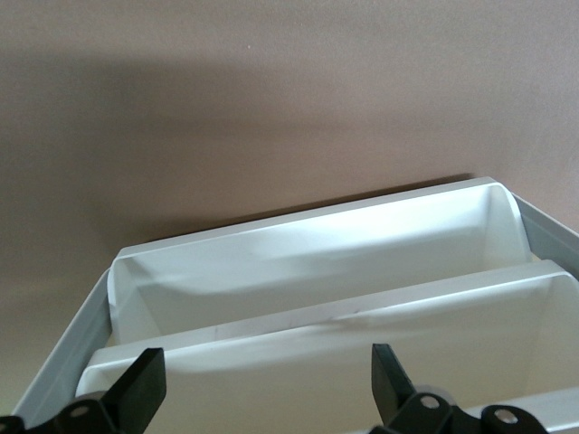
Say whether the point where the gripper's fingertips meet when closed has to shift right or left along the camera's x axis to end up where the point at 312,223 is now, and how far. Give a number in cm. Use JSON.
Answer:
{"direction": "right", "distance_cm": 2.3}

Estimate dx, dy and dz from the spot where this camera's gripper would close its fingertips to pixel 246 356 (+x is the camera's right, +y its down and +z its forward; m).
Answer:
(-0.013, 0.007, 0.013)

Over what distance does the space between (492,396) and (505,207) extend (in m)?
0.11

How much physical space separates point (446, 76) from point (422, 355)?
0.16 metres

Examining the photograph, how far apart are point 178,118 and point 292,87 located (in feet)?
0.23

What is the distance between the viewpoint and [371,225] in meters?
0.23

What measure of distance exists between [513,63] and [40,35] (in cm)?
26.1

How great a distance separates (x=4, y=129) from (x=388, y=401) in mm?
241

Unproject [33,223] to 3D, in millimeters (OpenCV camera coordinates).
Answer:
(-169, 2, 228)

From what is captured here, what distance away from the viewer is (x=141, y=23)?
0.18m

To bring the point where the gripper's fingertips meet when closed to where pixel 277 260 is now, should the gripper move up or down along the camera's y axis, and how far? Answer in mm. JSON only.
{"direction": "up", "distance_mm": 36}

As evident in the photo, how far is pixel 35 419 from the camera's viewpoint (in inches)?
5.96

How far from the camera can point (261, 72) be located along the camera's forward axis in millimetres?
196

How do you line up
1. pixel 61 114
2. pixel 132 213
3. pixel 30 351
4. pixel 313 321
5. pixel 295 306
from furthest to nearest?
pixel 30 351 → pixel 295 306 → pixel 132 213 → pixel 61 114 → pixel 313 321

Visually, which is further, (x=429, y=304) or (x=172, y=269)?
(x=172, y=269)

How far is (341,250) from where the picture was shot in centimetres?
23.3

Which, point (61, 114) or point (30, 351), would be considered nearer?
point (61, 114)

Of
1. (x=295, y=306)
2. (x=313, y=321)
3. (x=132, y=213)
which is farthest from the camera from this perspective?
(x=295, y=306)

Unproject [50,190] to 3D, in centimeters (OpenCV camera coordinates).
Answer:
(-15.2, -1.9, 21.8)

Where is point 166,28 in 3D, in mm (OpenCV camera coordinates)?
(-66, -100, 181)

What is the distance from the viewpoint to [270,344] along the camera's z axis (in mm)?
175

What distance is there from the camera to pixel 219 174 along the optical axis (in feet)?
0.73

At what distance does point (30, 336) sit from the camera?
27.5 centimetres

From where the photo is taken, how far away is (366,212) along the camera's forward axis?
0.724 feet

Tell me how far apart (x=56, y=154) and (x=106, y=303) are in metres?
0.10

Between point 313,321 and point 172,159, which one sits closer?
point 313,321

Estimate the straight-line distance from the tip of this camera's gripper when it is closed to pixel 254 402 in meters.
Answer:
0.05
